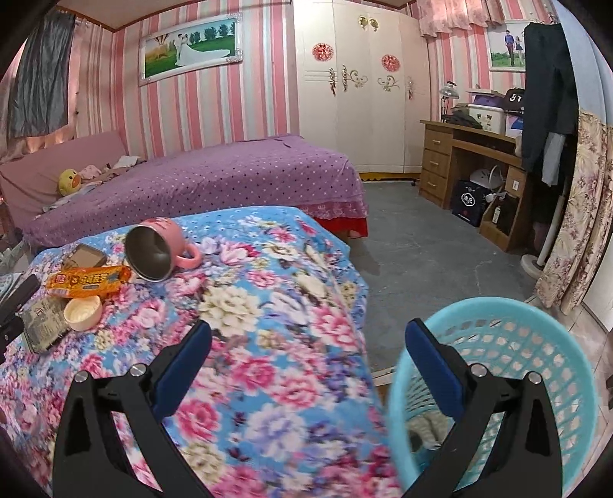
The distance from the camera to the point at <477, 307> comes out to 0.20m.
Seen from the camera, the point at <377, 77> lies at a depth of 1.87m.
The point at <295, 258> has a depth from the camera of 0.29m.
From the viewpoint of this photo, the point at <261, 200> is 0.93m away.
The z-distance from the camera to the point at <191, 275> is 0.26m.
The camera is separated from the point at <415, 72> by 1.86m.
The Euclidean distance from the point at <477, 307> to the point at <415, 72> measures 2.85m.
